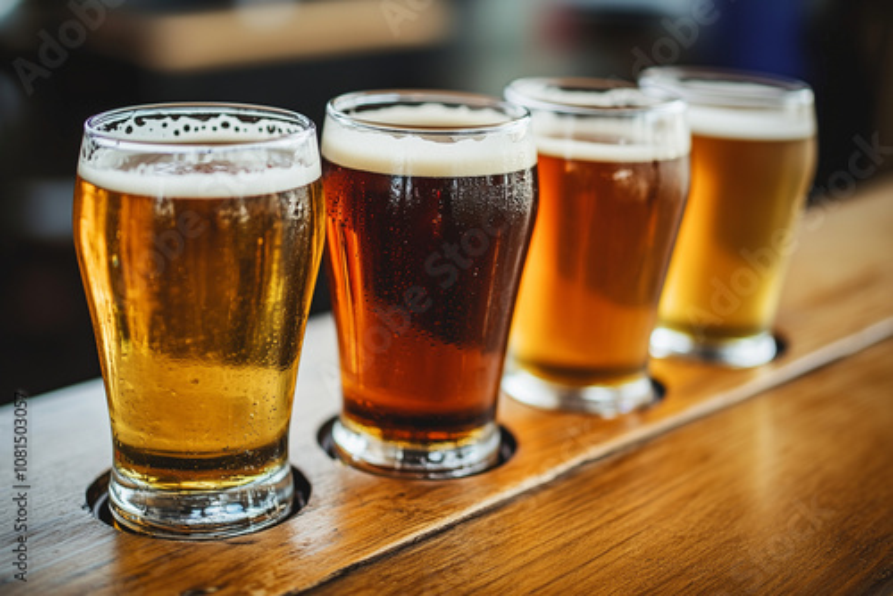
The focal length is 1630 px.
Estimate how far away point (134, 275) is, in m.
0.410
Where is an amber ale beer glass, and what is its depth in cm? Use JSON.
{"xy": [199, 304], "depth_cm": 41.3}
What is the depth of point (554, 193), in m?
0.520
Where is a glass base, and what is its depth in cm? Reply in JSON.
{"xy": [202, 507], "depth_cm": 43.7}
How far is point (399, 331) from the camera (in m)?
0.468
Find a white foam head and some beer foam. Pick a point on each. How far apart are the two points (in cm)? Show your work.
White foam head: at (199, 156), depth ≈ 40.4 cm
Beer foam: at (200, 181), depth ≈ 40.6 cm
Difference in the image plane ≈ 0.6 cm
Depth difference = 40.6 - 40.4 = 0.2 cm
Straight-line distance = √(difference in the image plane² + depth difference²) = √(0.6² + 0.2²) = 0.6 cm
